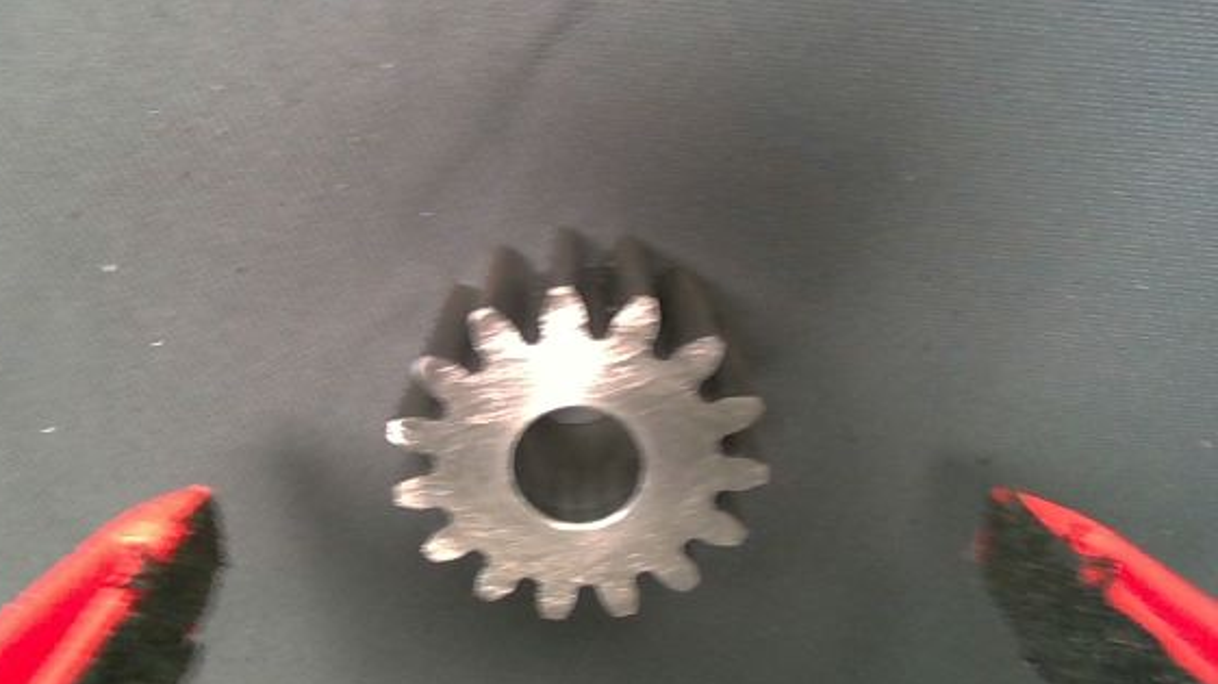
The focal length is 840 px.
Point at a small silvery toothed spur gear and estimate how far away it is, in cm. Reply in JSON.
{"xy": [574, 446], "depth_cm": 11.1}
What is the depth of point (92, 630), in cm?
7.2
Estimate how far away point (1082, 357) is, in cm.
11.1
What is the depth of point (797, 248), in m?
0.11
